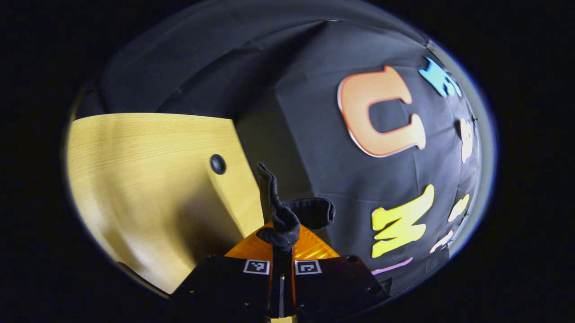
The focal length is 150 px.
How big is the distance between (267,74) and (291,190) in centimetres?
45.3

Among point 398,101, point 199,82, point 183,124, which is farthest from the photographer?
point 199,82

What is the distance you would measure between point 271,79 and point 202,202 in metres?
0.45

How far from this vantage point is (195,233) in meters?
0.20

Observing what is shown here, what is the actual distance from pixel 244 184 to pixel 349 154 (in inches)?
13.57

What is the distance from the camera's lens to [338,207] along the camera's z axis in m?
0.44

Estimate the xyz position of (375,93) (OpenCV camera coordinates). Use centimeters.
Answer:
(28.7, -26.1, 34.4)

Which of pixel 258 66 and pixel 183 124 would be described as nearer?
pixel 183 124

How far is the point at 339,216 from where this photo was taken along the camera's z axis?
1.446 feet

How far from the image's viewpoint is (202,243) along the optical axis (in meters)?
0.20

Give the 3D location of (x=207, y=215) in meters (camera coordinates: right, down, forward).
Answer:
(-0.170, 0.124, 0.259)

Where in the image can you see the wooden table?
(143, 179)

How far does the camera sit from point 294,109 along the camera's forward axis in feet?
1.30

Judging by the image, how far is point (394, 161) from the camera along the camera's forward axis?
37.8cm

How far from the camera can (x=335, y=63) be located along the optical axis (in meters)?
0.34

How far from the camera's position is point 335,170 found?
0.42 metres

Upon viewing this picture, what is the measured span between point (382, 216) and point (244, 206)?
48.3 cm
